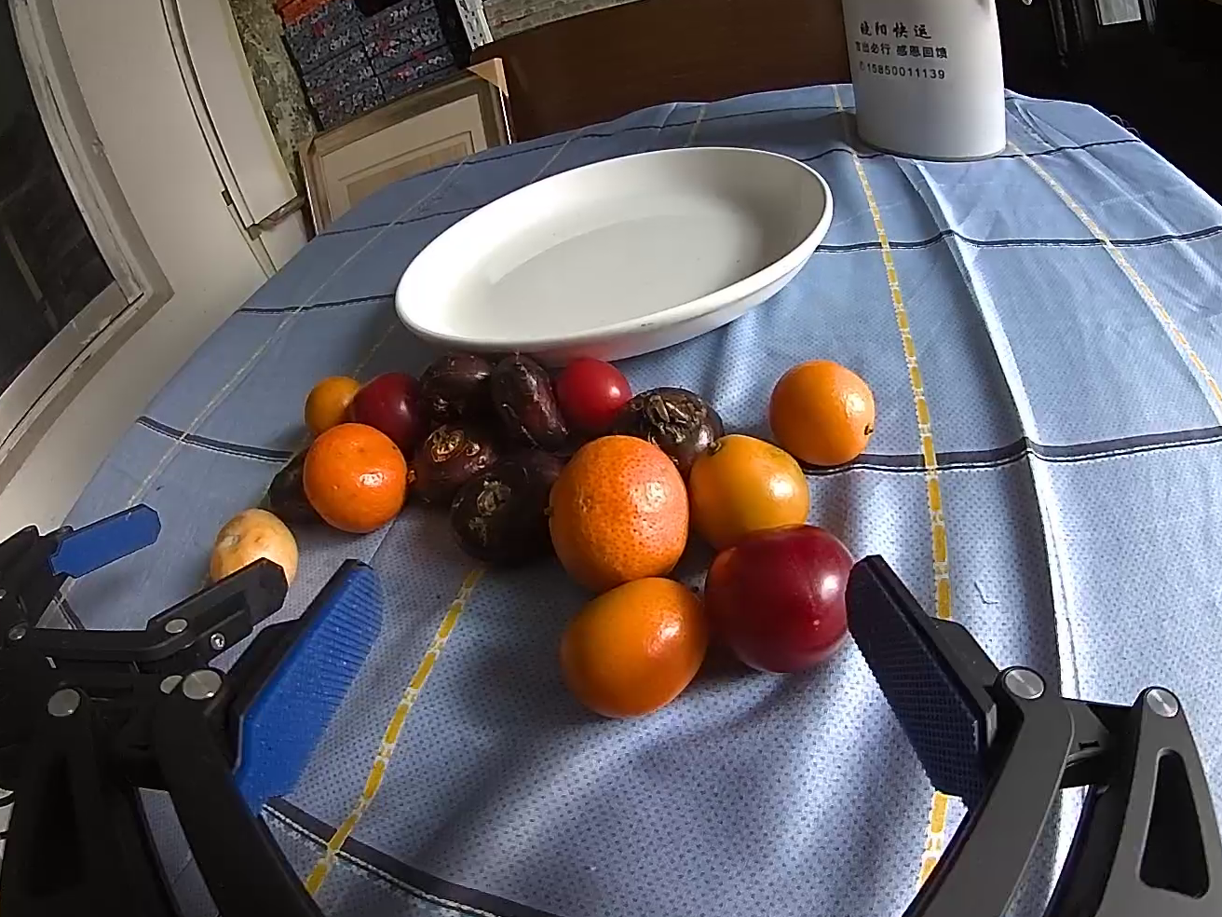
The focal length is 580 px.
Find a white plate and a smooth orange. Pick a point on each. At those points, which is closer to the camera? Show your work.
White plate: pixel (624, 255), depth ≈ 34.4 cm
Smooth orange: pixel (749, 487), depth ≈ 15.9 cm
Comparison: 15.9 < 34.4
Answer: smooth orange
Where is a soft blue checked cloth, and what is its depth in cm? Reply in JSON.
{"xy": [1090, 340], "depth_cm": 19.6}
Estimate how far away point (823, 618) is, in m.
0.123
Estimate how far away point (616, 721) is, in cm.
14.0
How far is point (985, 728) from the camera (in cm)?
5.8
